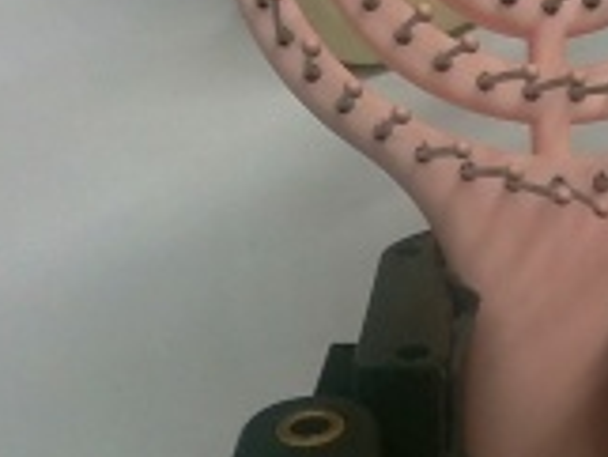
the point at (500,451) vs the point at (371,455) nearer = the point at (371,455)
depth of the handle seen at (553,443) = 8.8 centimeters
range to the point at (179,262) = 24.1 centimeters
